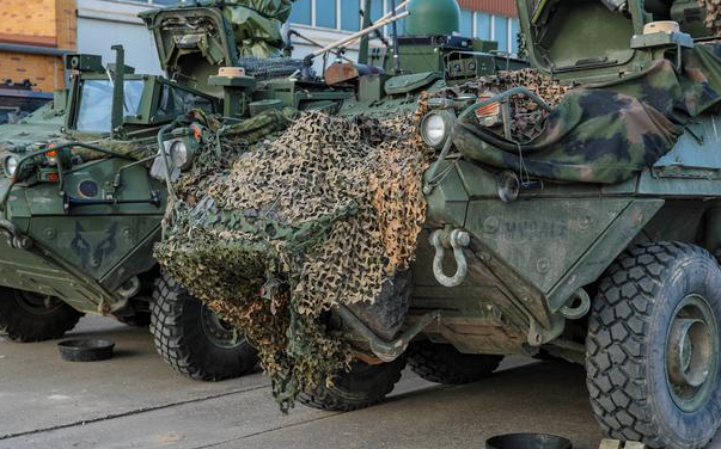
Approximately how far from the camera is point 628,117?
5169mm

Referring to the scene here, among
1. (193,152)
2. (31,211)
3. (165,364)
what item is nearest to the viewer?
(193,152)

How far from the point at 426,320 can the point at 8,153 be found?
3530 millimetres

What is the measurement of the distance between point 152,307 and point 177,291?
0.28 metres

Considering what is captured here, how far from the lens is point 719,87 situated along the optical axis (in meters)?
5.77

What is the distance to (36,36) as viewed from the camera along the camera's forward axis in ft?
65.6

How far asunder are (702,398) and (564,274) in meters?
1.18

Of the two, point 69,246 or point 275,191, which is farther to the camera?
point 69,246

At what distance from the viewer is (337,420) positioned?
6.69 meters

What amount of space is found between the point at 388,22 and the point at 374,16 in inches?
546

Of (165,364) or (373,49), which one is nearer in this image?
(165,364)

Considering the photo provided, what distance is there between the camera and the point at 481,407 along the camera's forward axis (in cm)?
695

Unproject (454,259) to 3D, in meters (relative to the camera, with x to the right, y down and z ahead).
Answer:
(0.40, 0.15, 4.98)

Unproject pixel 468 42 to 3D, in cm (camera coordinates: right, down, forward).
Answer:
(94, -160, 1016)

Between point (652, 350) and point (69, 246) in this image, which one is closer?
point (652, 350)

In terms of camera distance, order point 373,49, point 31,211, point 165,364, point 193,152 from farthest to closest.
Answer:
1. point 373,49
2. point 165,364
3. point 31,211
4. point 193,152

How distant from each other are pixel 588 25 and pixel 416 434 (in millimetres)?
2461

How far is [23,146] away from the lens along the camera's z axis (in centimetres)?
784

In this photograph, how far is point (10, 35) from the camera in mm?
20175

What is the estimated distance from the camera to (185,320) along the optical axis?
7.89 m

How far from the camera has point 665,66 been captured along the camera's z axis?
5.50 m

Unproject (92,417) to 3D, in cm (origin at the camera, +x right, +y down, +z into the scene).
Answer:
(-160, 115, 708)

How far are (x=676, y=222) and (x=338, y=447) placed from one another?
2.13m
